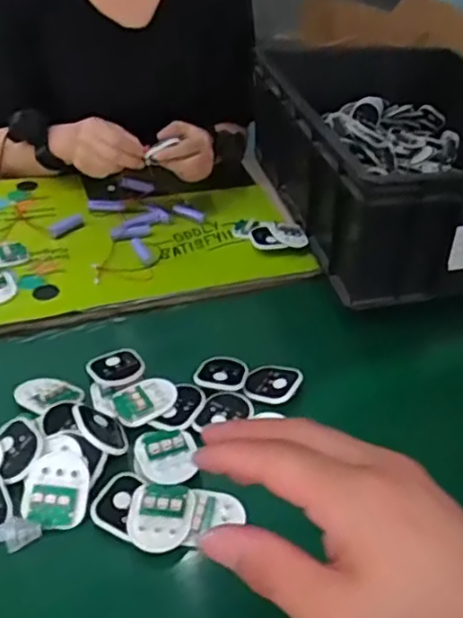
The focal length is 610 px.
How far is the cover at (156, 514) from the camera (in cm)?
47.8
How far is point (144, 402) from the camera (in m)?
0.56
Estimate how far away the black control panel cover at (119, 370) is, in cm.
60.8
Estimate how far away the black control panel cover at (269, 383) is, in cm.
60.7
